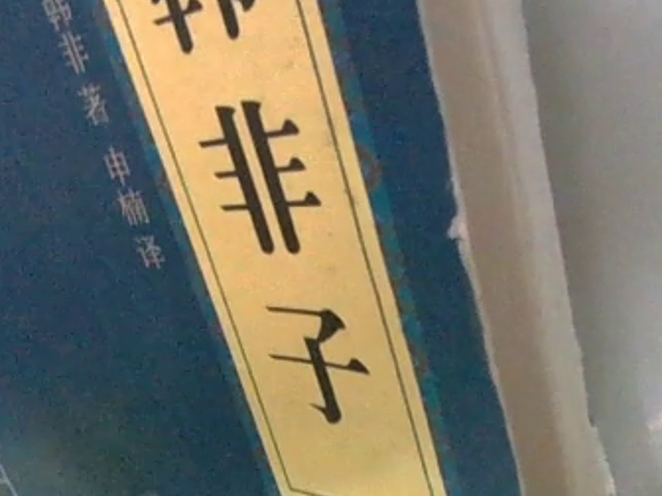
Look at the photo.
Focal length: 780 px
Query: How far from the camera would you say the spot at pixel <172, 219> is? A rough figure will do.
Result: approx. 9 cm
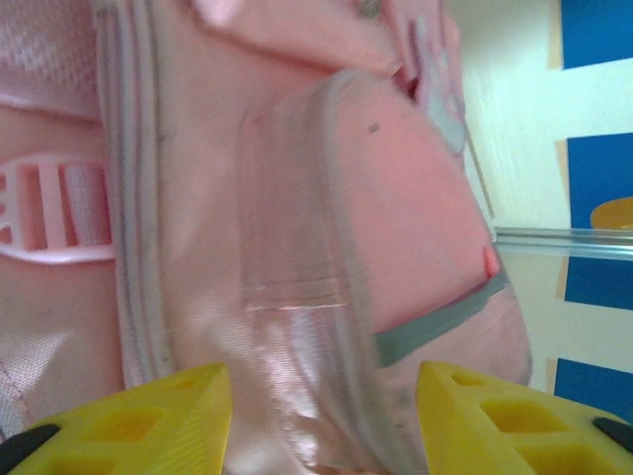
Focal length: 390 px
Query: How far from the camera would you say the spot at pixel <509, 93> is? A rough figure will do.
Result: approx. 55 cm
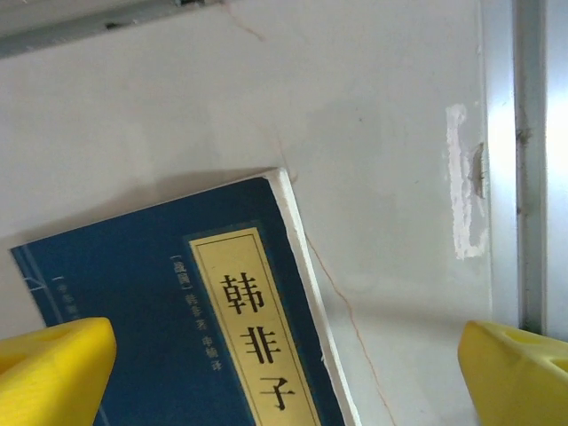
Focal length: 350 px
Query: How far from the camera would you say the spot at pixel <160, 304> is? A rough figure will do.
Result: approx. 14 cm
